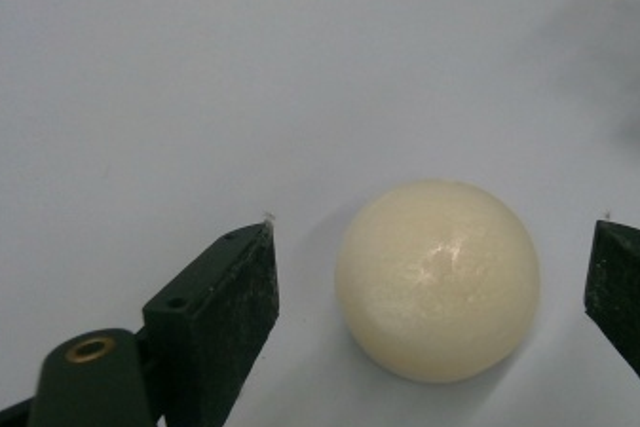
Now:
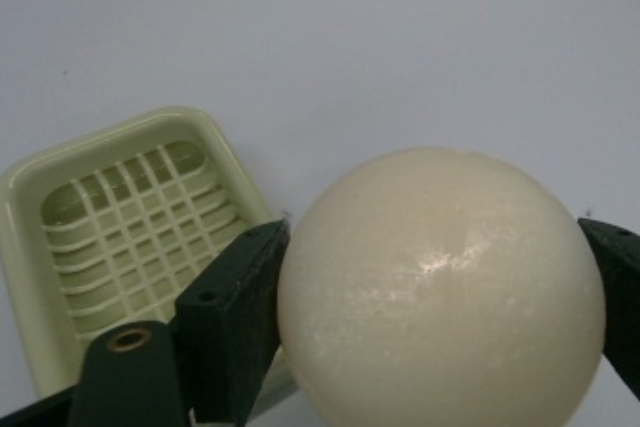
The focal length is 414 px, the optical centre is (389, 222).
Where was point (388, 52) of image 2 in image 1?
[24, 134]
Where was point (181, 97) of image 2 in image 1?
out of view
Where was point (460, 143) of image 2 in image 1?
[97, 247]
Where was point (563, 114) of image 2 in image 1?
[253, 171]
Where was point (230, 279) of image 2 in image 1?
on the gripper
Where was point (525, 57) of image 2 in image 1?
[216, 103]
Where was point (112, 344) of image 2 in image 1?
on the gripper
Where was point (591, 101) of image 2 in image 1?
[295, 144]
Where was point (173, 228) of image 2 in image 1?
out of view
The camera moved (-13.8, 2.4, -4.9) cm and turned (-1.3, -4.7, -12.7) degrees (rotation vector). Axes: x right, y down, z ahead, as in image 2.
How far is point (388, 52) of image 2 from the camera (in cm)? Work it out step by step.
Same point in image 1: (24, 134)
Lens distortion: small
With the camera's turn undone = (24, 134) rotated by (1.3, 4.7, 12.7) degrees = (105, 60)
Parallax in x = 105 - 388 = -283 px
Pixels from centre = 105 - 389 = -284 px
Depth = (focal length × move right - pixels from centre × move ahead) / parallax = (414 × (-13.8) - (-284) × (-4.9)) / (-283) = (-5713.2 - 1391.6) / (-283) = -7104.8 / (-283) = 25.1 cm
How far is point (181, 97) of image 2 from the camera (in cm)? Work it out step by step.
Same point in image 1: out of view, so can't triangulate
Estimated depth ≈ 21.9 cm
